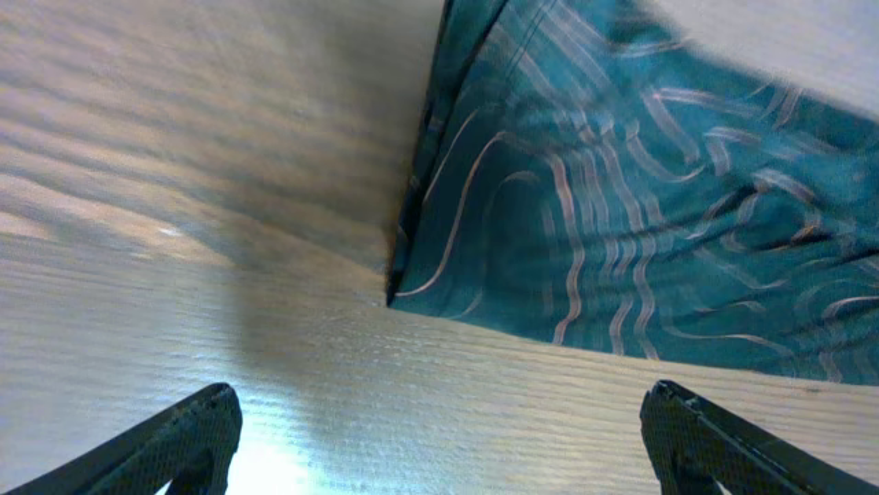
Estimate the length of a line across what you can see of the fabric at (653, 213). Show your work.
True span: about 15.4 cm
Endpoints: (630, 354), (682, 41)
Span in the image = sqrt((682 - 630)^2 + (354 - 41)^2) = 317 px
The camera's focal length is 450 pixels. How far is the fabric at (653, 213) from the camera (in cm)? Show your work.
Distance = focal length * true span / span in the image = 450 * 15.4 / 317 = 21.9 cm
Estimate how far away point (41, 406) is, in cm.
15.1
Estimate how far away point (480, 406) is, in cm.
18.9
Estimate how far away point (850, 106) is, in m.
0.265
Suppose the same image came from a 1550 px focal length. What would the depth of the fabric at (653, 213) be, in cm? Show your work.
Distance = focal length * true span / span in the image = 1550 * 15.4 / 317 = 75.3 cm
